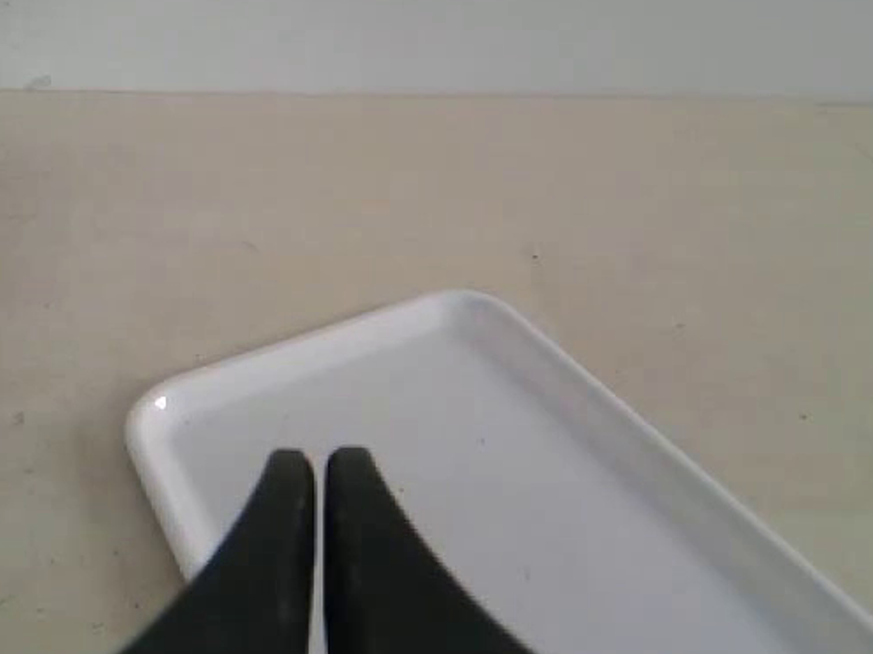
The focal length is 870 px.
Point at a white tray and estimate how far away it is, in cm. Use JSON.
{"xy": [593, 540], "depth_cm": 33.1}
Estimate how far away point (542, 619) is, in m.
0.304
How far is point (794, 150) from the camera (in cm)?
59.5
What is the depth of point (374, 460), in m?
0.361
